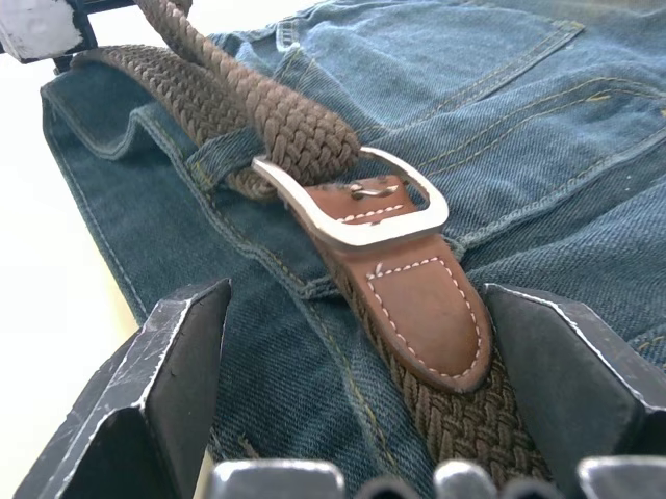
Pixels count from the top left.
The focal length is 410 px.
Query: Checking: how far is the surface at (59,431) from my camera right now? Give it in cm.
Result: Approx. 5.6 cm
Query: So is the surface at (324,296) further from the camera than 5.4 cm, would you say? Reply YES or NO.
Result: YES
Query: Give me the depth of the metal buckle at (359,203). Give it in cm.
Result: Approx. 10.8 cm
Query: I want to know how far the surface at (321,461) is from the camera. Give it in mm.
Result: Approx. 87 mm
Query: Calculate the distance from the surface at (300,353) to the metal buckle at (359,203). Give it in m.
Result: Approx. 0.042 m
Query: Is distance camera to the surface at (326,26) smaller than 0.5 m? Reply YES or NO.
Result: YES
